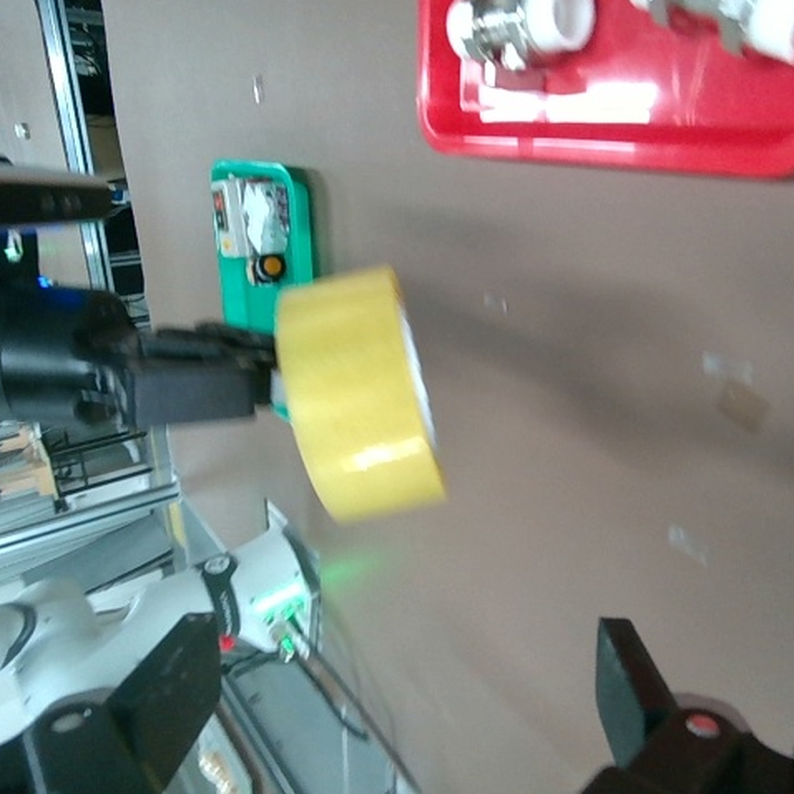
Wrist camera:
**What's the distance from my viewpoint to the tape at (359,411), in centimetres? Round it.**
31 cm

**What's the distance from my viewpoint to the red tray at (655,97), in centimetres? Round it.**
38 cm

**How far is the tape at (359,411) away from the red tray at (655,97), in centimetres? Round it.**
26 cm

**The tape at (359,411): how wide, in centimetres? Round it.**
6 cm

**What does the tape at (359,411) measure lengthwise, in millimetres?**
127 mm

